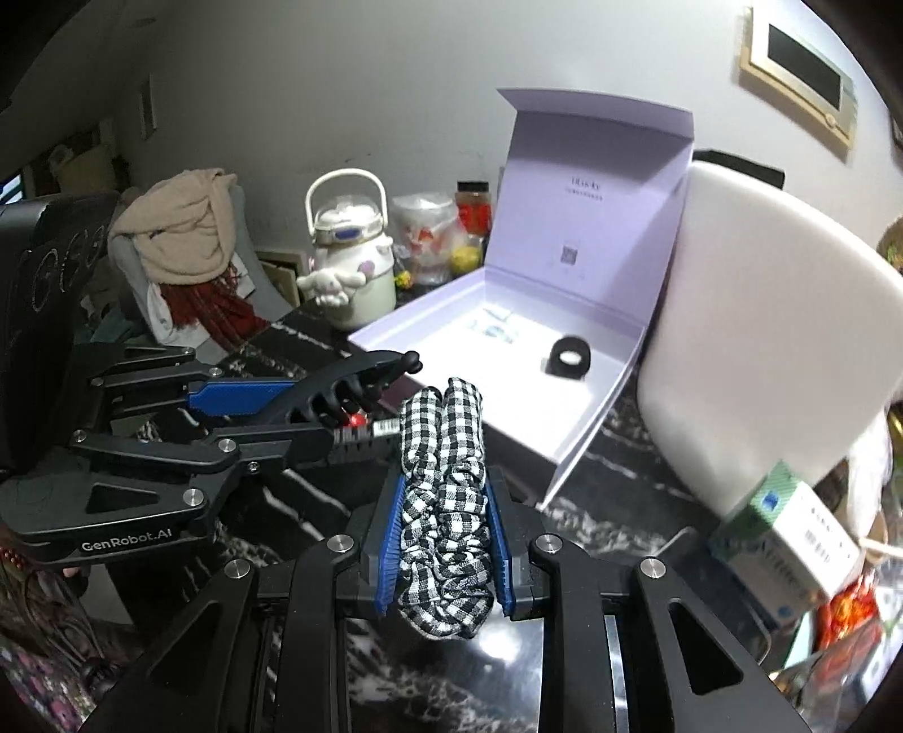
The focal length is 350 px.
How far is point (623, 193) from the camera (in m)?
0.298
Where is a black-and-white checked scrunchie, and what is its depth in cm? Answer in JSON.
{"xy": [446, 571], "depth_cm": 8.7}
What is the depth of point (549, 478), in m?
0.222
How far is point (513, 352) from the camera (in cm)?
38.8
